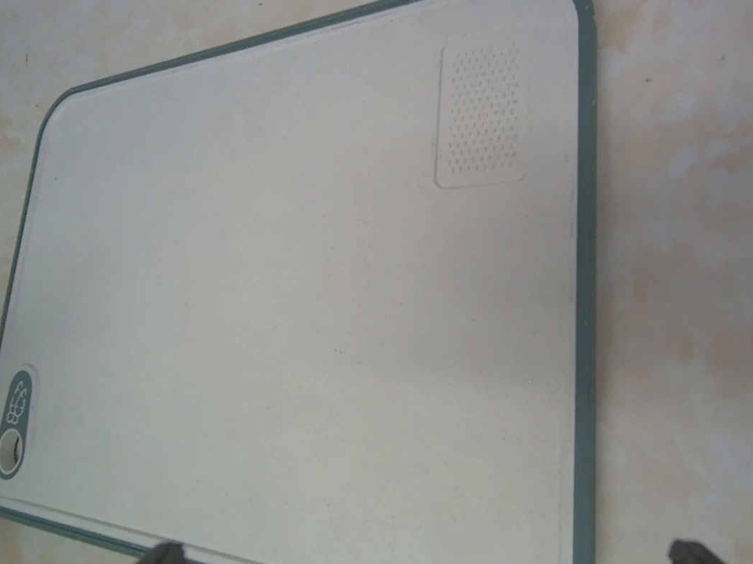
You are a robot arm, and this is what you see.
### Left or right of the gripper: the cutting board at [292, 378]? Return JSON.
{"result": "left"}

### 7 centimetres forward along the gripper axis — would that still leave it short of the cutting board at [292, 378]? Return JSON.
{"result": true}

